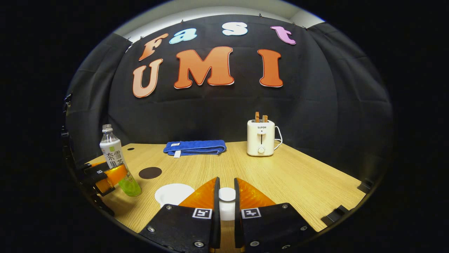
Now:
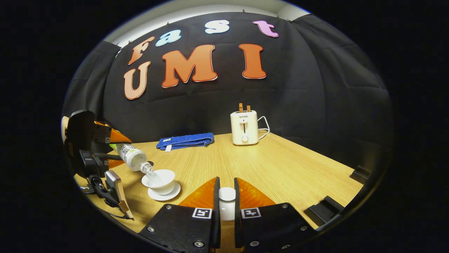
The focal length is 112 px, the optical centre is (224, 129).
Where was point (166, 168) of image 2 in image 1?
[177, 178]
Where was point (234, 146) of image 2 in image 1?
[248, 156]
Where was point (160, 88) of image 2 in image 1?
[171, 88]
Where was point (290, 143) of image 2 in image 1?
[304, 156]
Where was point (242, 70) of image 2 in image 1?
[259, 76]
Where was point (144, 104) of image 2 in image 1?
[153, 104]
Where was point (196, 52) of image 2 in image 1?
[213, 54]
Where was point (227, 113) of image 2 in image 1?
[241, 121]
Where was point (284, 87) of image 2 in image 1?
[299, 97]
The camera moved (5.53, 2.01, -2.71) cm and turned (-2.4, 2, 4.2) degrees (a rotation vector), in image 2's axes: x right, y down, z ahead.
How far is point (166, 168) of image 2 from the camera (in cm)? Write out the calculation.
Same point in image 1: (177, 178)
Lens distortion: too large to triangulate
Depth by eye ≈ 34.3 cm
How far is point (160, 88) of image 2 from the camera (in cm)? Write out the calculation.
Same point in image 1: (171, 88)
Lens distortion: too large to triangulate
Depth by eye ≈ 63.6 cm
